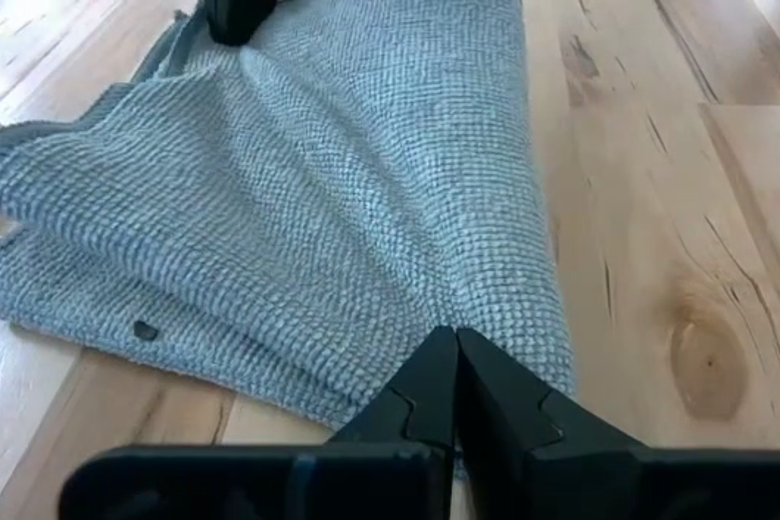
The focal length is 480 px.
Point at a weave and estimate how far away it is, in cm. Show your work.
Position in the image: (343, 192)
Opposite edges: (14, 227), (542, 200)
Span in pixels = √((542 − 14)² + (227 − 200)²) = 529 px
True span ≈ 14.0 cm
Depth = focal length × true span / span in pixels = 480 × 14.0 / 529 = 12.7 cm
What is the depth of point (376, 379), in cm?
10.0
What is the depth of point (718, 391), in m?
0.100
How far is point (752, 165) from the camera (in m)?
0.138
